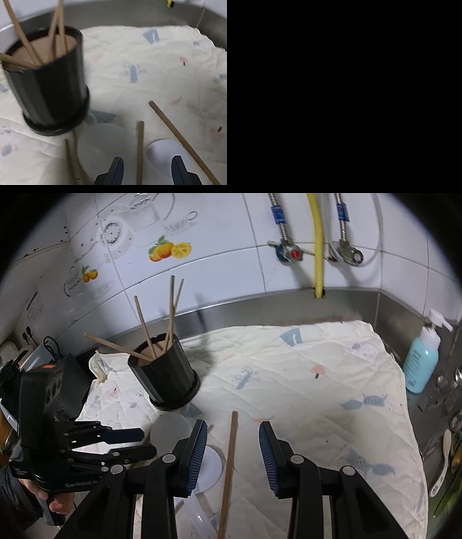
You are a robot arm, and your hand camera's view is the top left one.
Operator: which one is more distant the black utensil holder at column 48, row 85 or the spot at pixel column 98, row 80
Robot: spot at pixel column 98, row 80
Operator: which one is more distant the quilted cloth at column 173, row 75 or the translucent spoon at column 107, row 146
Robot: quilted cloth
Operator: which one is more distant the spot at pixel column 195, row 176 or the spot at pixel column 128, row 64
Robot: spot at pixel column 128, row 64
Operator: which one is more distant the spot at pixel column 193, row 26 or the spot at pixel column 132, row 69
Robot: spot at pixel column 193, row 26
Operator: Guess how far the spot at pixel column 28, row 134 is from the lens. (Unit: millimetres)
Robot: 202
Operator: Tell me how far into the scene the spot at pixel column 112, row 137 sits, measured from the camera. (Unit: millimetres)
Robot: 183
